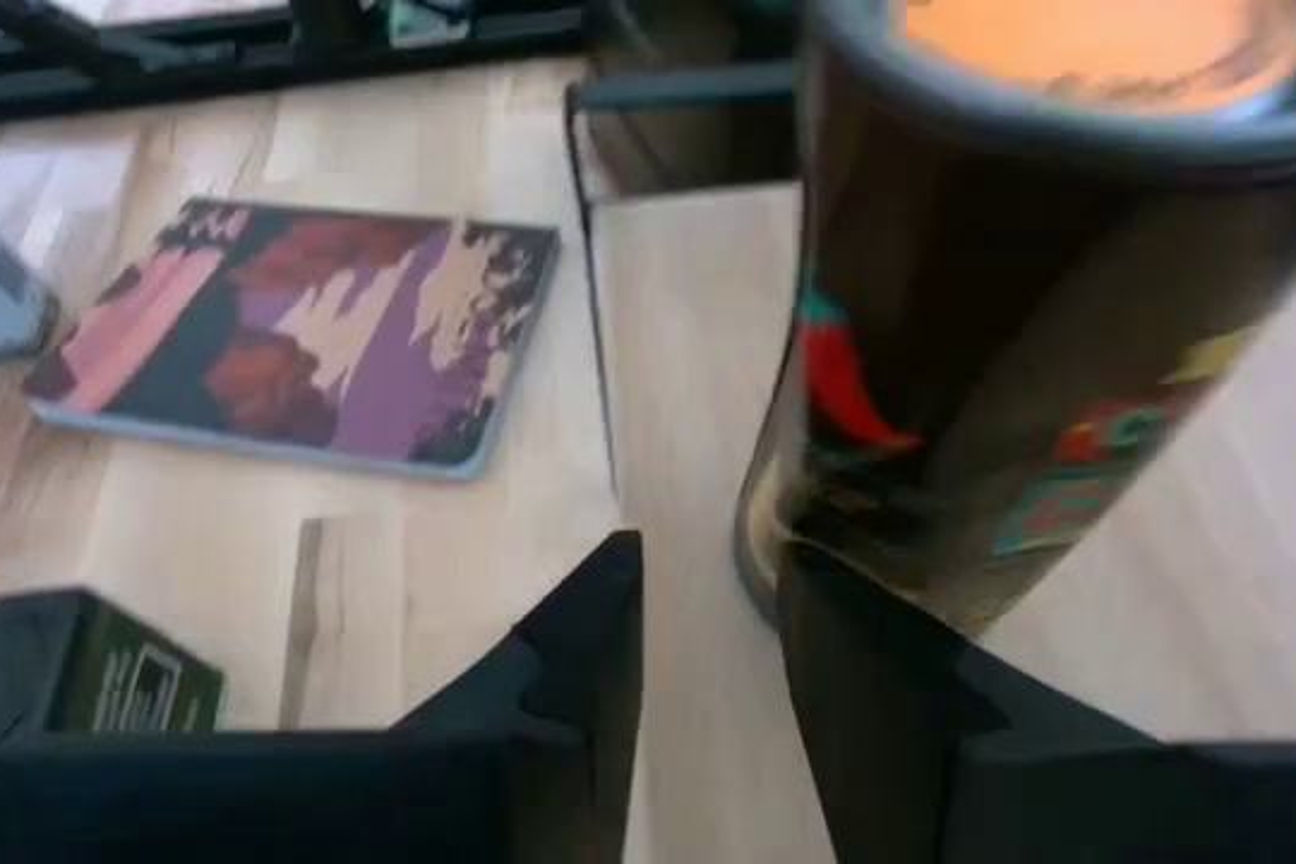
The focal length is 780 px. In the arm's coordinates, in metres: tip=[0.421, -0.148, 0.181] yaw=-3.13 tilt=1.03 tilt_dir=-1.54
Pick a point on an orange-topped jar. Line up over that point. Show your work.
Orange-topped jar: pixel (1023, 286)
Where the gripper would land: (712, 660)
Error right in the image ≈ 0.021 m
Error up in the image ≈ -0.007 m, ignoring height (the point only appears above the landing spot because of the viewpoint)
Image right, in the arm's axes = (cos(yaw), sin(yaw)) = (cos(-3.13), sin(-3.13)) = (-1.000, -0.012)
Image up, in the arm's axes = (-sin(yaw), cos(yaw)) = (0.012, -1.000)
Move = error right · image right + error up · image up = 0.021 · (-1.000, -0.012) + (-0.007) · (0.012, -1.000) = (-0.021, 0.007) m
Goal = tip + move = (0.421, -0.148) + (-0.021, 0.007) = (0.400, -0.141) m
Distance to move = √((-0.021)² + 0.007²) = 0.022 m
Already lined up (within 0.02 m)? 0.022 ≥ 0.02, so no
